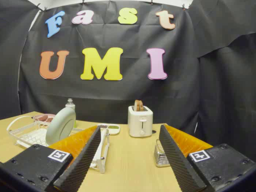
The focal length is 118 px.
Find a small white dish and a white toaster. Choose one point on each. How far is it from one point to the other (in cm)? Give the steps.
Small white dish: pixel (113, 128), depth ≈ 66.0 cm
White toaster: pixel (140, 121), depth ≈ 56.8 cm
Offset in the image plane ≈ 18.7 cm
Depth offset = 66.0 - 56.8 = 9.2 cm
Total distance = √(offset in the image plane² + depth offset²) = √(18.7² + 9.2²) = 20.8 cm
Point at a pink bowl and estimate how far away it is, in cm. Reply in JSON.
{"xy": [44, 117], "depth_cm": 62.4}
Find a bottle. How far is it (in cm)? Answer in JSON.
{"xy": [70, 104], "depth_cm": 65.0}
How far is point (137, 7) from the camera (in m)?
1.046
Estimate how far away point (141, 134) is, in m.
0.559
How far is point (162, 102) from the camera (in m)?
0.945
